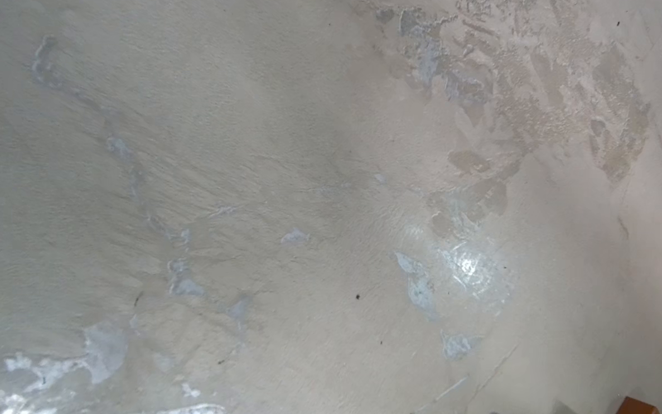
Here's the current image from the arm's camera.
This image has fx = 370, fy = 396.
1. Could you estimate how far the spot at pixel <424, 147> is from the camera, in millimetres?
192
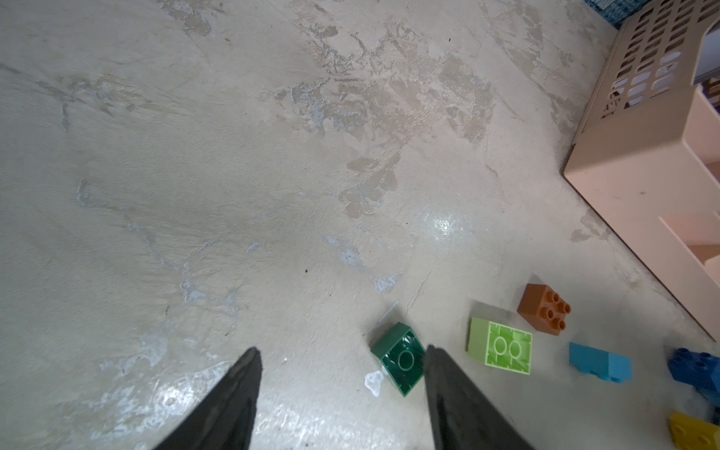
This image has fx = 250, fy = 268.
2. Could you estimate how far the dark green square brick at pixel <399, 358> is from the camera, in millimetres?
178
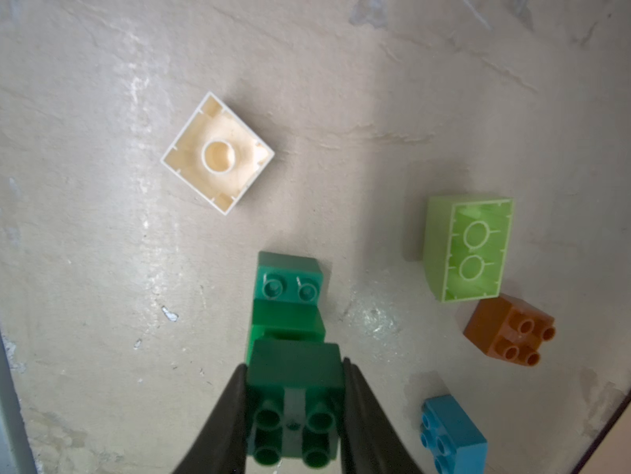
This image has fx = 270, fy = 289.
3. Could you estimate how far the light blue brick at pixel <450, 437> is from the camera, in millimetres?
163
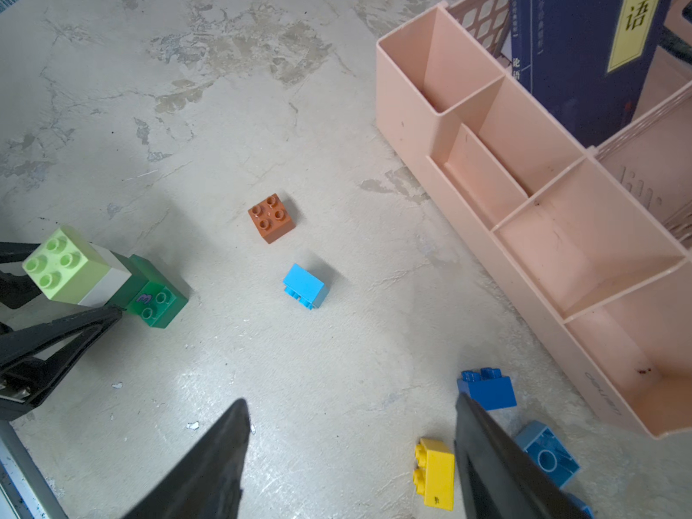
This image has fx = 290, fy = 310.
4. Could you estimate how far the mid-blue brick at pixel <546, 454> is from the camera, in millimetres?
211
